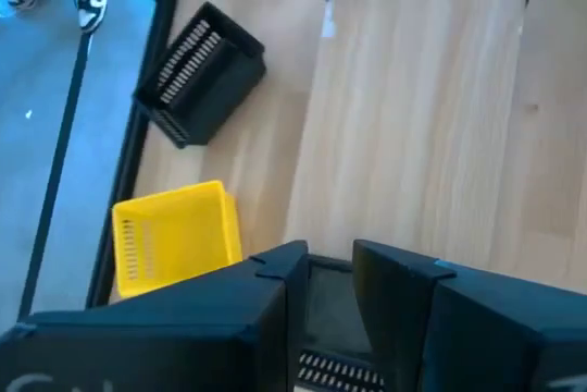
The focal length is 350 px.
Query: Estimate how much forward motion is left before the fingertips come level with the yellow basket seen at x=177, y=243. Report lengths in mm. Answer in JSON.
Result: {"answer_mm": 320}
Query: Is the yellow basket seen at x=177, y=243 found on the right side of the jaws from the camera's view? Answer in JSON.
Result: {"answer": false}
